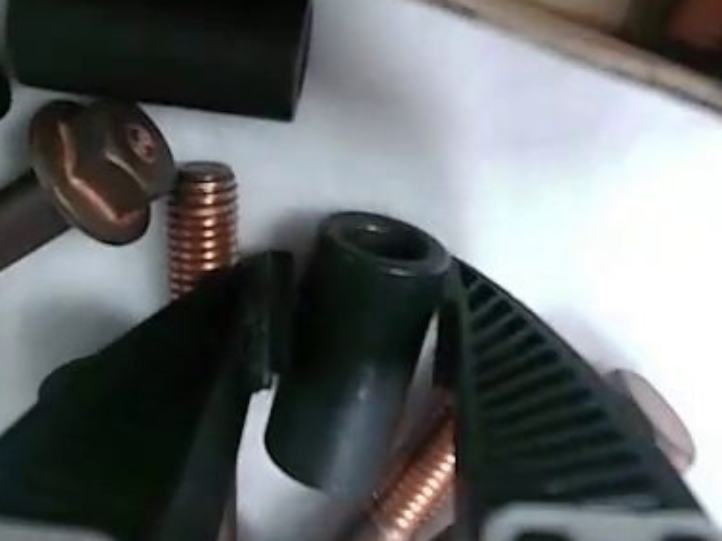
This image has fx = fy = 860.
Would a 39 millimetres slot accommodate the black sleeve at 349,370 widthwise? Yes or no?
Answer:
Yes.
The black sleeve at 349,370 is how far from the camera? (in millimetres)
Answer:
About 115 millimetres from the camera.
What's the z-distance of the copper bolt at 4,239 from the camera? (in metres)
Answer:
Around 0.116 metres.
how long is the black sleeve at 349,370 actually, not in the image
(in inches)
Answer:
It comes to about 1.5 inches.
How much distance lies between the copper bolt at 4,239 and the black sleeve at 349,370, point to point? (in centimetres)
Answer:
I get 5.0 centimetres.
